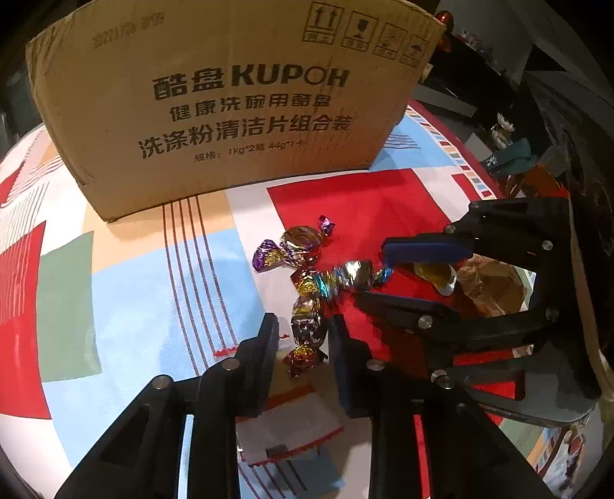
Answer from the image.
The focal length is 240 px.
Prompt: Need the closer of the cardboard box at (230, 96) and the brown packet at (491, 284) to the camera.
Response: the cardboard box

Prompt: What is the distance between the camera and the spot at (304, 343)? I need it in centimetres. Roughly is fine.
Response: 11 cm

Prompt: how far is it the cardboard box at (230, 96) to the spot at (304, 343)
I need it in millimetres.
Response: 130 mm

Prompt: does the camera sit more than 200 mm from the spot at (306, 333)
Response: no

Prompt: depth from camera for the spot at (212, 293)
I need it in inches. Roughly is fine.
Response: 5 in

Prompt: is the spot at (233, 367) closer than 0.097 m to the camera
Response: yes

